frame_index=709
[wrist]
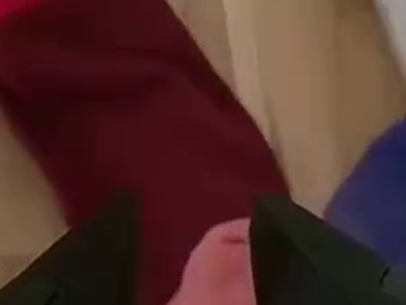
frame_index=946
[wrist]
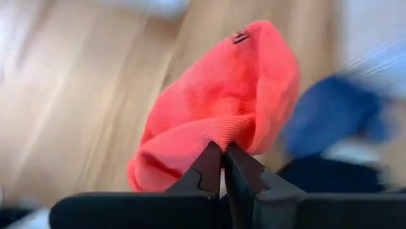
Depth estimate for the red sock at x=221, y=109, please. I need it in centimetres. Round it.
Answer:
Approximately 12 centimetres.
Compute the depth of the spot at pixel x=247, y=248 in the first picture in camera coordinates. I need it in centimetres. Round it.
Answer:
Approximately 18 centimetres.
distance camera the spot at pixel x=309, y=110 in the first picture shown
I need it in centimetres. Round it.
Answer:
Approximately 21 centimetres.
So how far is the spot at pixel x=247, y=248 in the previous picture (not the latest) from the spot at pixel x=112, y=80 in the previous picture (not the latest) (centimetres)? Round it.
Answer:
Approximately 7 centimetres.
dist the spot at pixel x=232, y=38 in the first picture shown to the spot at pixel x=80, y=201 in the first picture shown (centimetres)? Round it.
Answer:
Approximately 9 centimetres.
